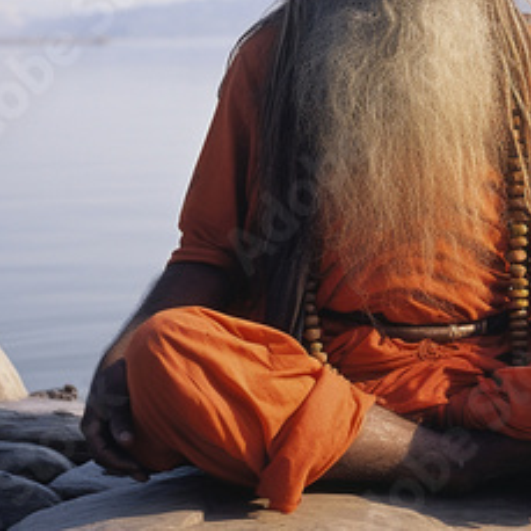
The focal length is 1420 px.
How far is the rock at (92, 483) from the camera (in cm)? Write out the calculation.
Edges: (57, 494), (130, 477)
True size ≈ 15.7 cm
Apparent size = √((130 − 57)² + (494 − 477)²) = 75 px
Distance = focal length × true size ÷ apparent size = 1420 × 15.7 ÷ 75 = 297.3 cm
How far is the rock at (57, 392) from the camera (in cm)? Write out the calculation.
Edges: (29, 393), (79, 393)
True size ≈ 14.0 cm
Apparent size = 79 − 29 = 50 px
Distance = focal length × true size ÷ apparent size = 1420 × 14.0 ÷ 50 = 397.6 cm
